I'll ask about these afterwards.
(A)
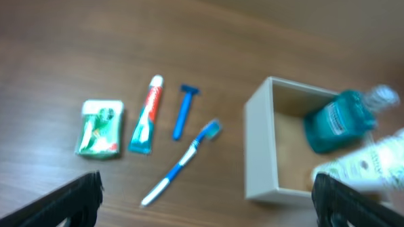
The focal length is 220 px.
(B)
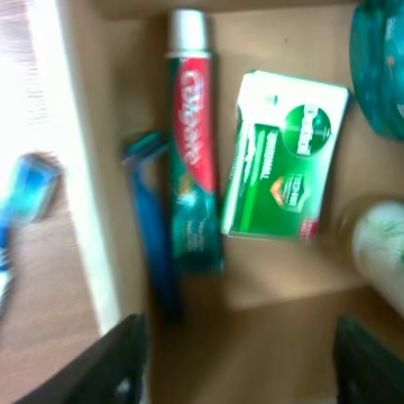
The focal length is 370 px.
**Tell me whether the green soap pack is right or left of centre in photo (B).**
right

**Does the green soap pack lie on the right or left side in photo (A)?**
left

